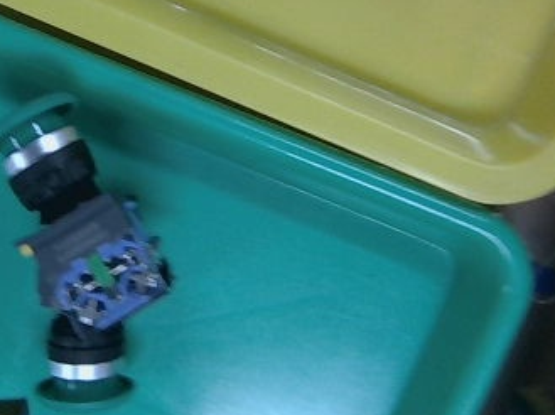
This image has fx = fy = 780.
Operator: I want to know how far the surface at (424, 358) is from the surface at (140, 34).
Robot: I'd say 16.4 cm.
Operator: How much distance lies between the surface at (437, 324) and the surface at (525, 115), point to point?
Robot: It comes to 8.6 cm.
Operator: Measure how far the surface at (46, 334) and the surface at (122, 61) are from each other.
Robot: About 11.5 cm apart.
